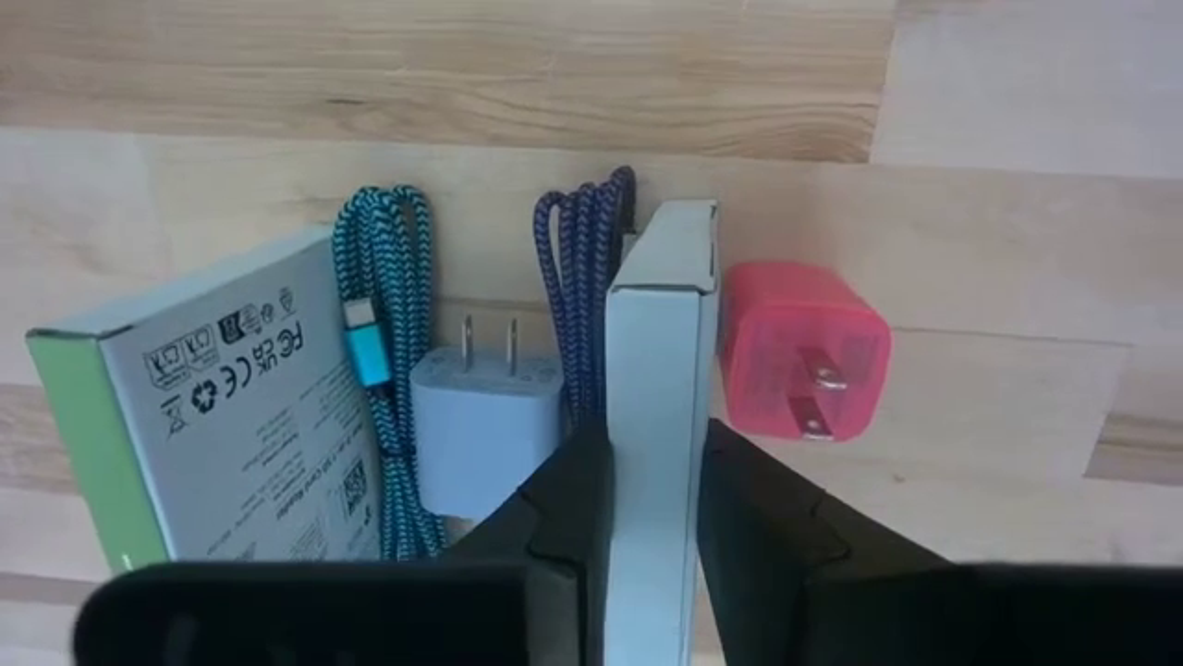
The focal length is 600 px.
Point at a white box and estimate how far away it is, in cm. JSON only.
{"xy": [662, 295], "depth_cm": 8.5}
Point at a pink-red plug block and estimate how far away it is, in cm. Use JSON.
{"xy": [806, 343], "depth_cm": 13.2}
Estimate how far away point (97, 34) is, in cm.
16.2
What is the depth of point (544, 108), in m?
0.16
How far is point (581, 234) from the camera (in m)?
0.15
